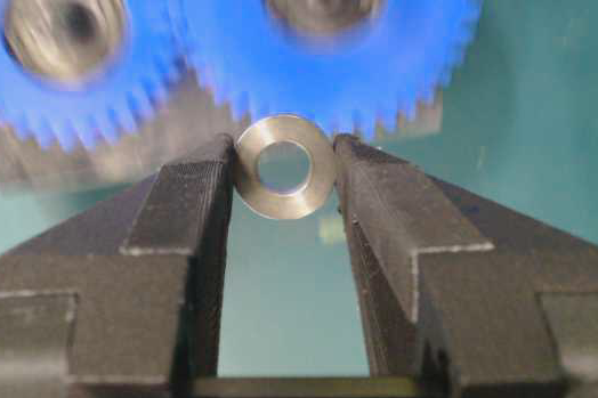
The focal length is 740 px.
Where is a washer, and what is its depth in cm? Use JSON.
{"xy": [299, 202], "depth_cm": 16.5}
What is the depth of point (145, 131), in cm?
25.3
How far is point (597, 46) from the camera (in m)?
0.273
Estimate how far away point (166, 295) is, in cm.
8.1
